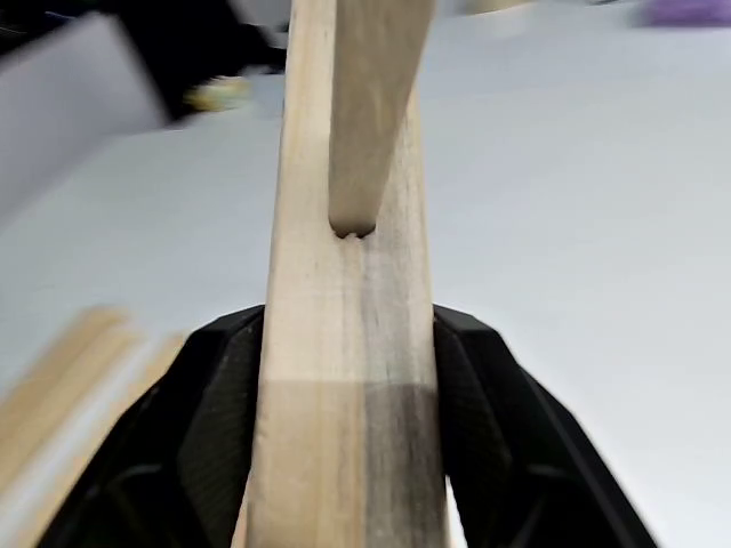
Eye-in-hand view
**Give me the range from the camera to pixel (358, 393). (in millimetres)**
78 millimetres

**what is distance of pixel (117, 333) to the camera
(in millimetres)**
313 millimetres

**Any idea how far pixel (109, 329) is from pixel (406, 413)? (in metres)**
0.335 metres

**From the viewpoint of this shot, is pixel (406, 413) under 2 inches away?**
No

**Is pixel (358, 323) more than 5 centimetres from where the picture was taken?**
Yes

